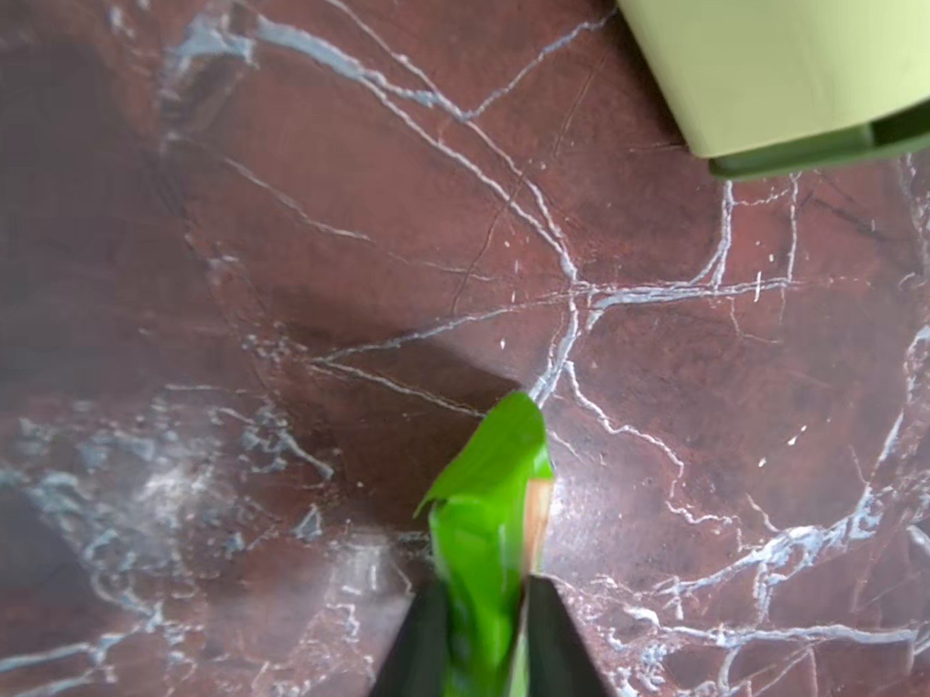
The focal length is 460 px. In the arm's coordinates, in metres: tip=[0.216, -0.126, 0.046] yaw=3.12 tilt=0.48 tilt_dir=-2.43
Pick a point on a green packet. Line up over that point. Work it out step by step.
Green packet: pixel (486, 534)
Where the gripper would land: (483, 597)
Error right in the image ≈ -0.002 m
Error up in the image ≈ 0.019 m
Image right, in the arm's axes = (cos(yaw), sin(yaw)) = (cos(3.12), sin(3.12)) = (-1.000, 0.022)
Image up, in the arm's axes = (-sin(yaw), cos(yaw)) = (-0.022, -1.000)
Move = error right × image right + error up × image up = -0.002 × (-1.000, 0.022) + 0.019 × (-0.022, -1.000) = (0.002, -0.019) m
Goal = tip + move = (0.216, -0.126) + (0.002, -0.019) = (0.218, -0.145) m
Distance to move = √(0.002² + (-0.019)²) = 0.019 m
Already lined up (within 0.02 m)? 0.019 < 0.02, so yes
